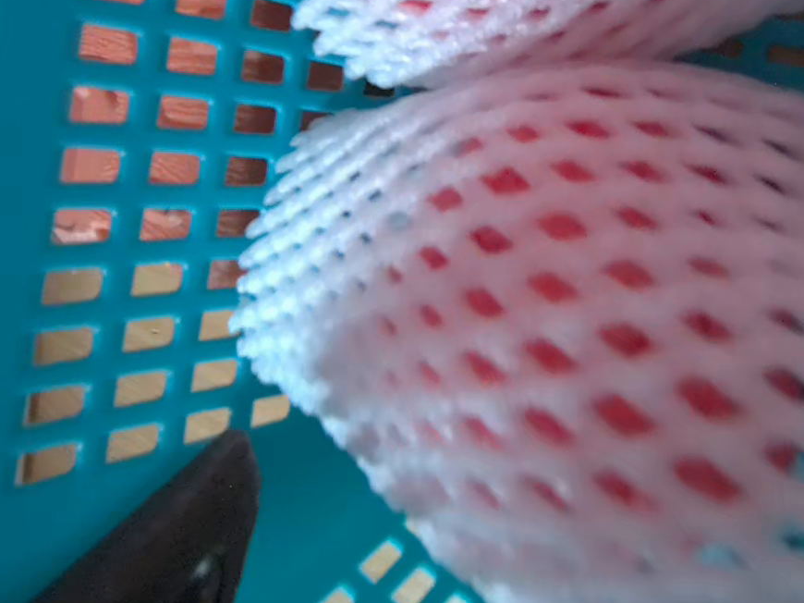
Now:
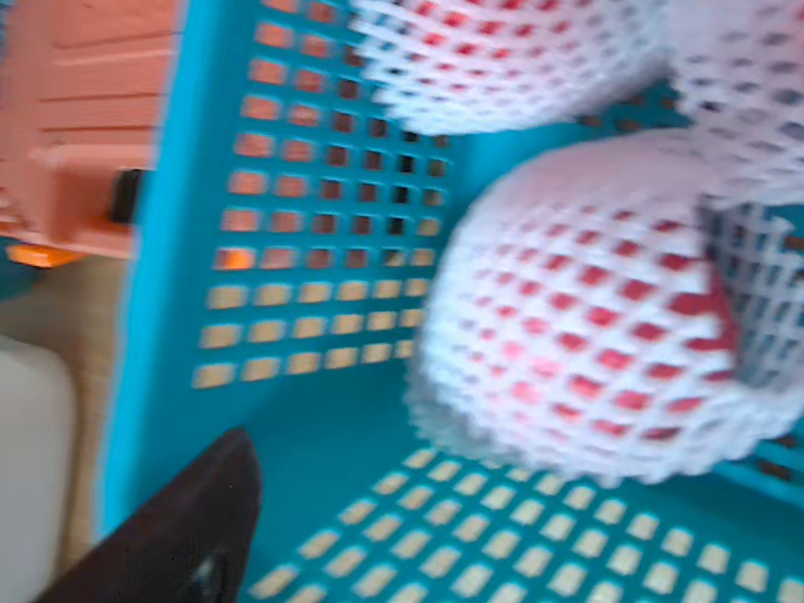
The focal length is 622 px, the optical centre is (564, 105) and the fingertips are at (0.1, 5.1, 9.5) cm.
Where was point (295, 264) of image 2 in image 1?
[184, 285]
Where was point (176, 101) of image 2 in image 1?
out of view
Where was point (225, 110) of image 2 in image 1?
[40, 47]
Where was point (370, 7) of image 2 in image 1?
out of view
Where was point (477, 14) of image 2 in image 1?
out of view
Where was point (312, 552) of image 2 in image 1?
out of view
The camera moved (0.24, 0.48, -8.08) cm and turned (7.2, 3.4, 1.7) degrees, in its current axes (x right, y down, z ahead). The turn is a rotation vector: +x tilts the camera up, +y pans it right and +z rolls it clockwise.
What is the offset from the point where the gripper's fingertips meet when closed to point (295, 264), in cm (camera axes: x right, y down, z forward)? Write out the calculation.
Match in image 1: (184, 285)
Lens distortion: small
With the camera's turn undone = (184, 285) rotated by (-7.2, -3.4, -1.7) degrees = (118, 396)
Disparity in x = 118 − 295 = -177 px
Pixels from centre = 118 − 564 = -446 px
Depth = (focal length × move right − pixels from centre × move ahead) ÷ disparity = (622 × 0.24 − (-446) × (-8.08)) ÷ (-177) = (149.28 − 3603.68) ÷ (-177) = -3454.4 ÷ (-177) = 19.5 cm
Right of the camera ≈ -8.5 cm
Down from the camera ≈ 4.6 cm
From the fingertips = (right, down, depth) − fingertips = (-8.5, 4.6, 19.5) − (0.1, 5.1, 9.5) = (-8.6, -0.5, 10.0) cm
Between the fingers? no
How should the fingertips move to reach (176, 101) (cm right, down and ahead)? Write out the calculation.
Match in image 1: out of view, so can't triangulate
Depth by eye ≈ 18.1 cm
Right of the camera = (x − centre x) × depth ÷ focal length = (176 − 564) × 18.1 ÷ 622 = -11.3 cm
Down from the camera = (y − centre y) × depth ÷ focal length = (101 − 105) × 18.1 ÷ 622 = -0.1 cm
From the fingertips = (right, down, depth) − fingertips = (-11.3, -0.1, 18.1) − (0.1, 5.1, 9.5) = (-11.4, -5.2, 8.6) cm
Between the fingers? no
